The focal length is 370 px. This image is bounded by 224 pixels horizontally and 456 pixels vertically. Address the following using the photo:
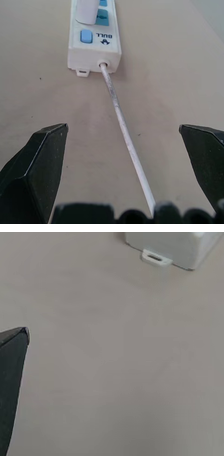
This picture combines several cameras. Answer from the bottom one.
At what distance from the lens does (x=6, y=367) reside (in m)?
0.09

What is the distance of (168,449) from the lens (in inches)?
7.03

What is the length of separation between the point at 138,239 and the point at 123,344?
0.298ft

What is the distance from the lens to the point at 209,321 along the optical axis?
0.747 ft

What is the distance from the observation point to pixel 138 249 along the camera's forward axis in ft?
0.89

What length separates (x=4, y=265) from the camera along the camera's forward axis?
0.872 feet

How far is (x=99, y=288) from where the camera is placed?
0.25m

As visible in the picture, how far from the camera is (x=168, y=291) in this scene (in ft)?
0.81

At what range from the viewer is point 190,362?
0.21m

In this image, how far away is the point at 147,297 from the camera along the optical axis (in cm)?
24.3

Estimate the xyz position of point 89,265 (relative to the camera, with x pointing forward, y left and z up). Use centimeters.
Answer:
(26.1, 1.6, 5.6)

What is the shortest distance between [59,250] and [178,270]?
3.54 inches

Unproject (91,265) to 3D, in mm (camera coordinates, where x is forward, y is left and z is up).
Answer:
(261, 15, 56)

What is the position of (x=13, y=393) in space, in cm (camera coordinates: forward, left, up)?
(9.1, 2.4, -1.2)
